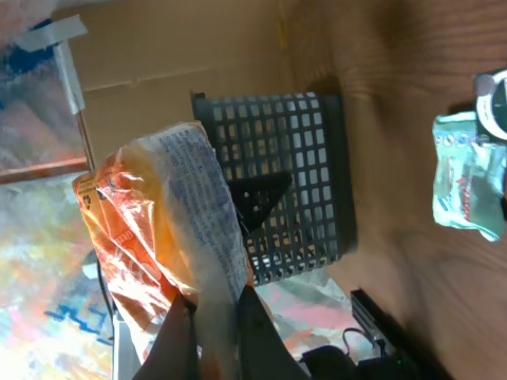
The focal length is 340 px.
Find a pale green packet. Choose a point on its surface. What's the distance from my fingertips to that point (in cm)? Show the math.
Where the fingertips would meet: at (204, 314), depth ~ 9.5 cm
Pale green packet: at (472, 164), depth ~ 31.5 cm
Ahead = object depth - fingertip depth = 31.5 - 9.5 = 22.0 cm
Right of the fingertips ~ 24.9 cm
Down from the fingertips ~ -5.8 cm
Straight-line distance = sqrt(ahead**2 + right**2 + down**2) = sqrt(22.0**2 + 24.9**2 + (-5.8)**2) = 33.7 cm
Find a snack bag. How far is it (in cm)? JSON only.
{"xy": [155, 198], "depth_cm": 8.7}
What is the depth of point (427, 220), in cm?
44.0
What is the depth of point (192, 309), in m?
0.084
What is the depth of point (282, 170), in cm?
63.4
